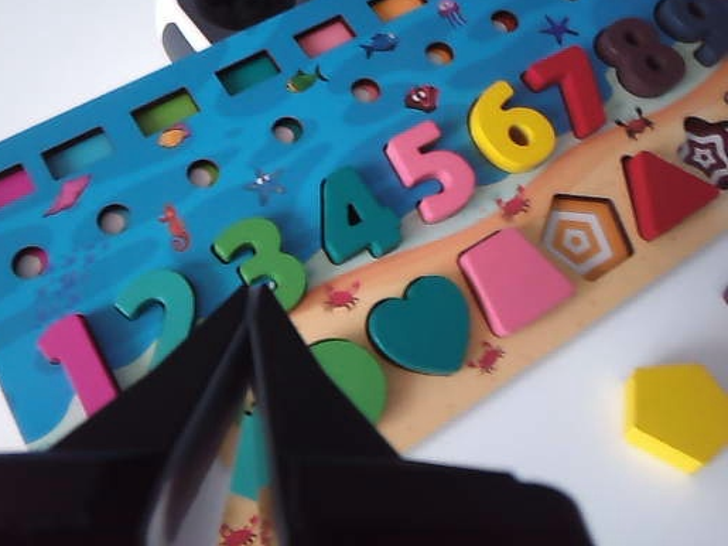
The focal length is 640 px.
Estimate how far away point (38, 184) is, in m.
0.238
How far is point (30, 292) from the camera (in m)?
0.222
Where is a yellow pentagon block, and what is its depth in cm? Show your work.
Location: (676, 412)
Edges: (676, 365), (676, 466)
Size in pixels = 466 − 365 = 101 px
Real size ≈ 3.5 cm
Distance from the camera = focal length × real size ÷ size in pixels = 640 × 3.5 ÷ 101 = 22.2 cm
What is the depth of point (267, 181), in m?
0.243
